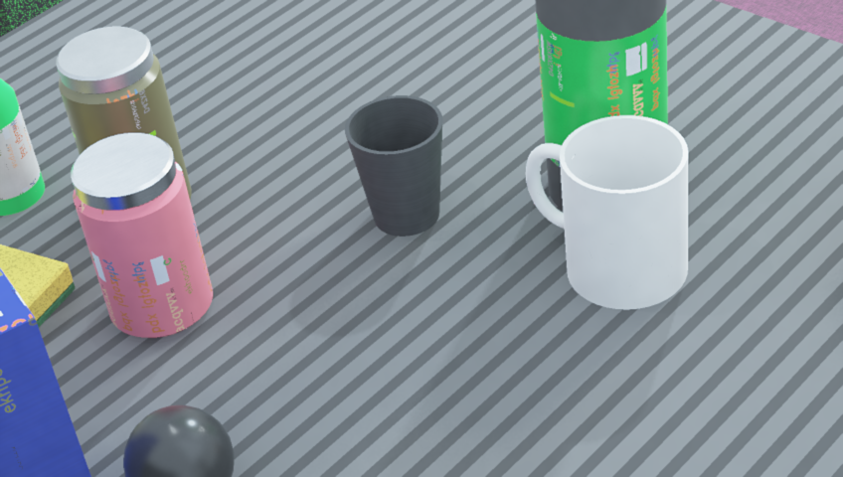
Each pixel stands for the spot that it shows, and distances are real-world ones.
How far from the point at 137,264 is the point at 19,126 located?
213 millimetres

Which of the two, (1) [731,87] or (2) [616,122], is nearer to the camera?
(2) [616,122]

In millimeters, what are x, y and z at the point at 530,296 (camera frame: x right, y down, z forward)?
(75, 40, 1107)

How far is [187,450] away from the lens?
3.113 feet

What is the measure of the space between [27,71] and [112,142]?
0.358m

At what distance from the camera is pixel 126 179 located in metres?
1.041

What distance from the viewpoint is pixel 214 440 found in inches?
37.82

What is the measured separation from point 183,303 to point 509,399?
0.235 metres

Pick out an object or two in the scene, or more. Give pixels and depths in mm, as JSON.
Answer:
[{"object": "mug", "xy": [620, 227], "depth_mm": 1041}, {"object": "jar", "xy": [141, 235], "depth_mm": 1051}]

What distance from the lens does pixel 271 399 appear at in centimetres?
105.8

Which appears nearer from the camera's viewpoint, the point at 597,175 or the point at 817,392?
the point at 817,392

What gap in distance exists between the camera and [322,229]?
118.8 centimetres

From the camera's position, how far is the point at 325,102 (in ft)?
4.302

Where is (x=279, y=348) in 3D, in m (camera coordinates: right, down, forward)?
(-0.096, 0.075, 1.094)

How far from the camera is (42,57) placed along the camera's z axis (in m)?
1.411

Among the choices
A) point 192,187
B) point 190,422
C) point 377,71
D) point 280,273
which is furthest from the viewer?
point 377,71

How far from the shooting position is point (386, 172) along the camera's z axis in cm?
112.4

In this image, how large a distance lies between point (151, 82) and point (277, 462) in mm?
298
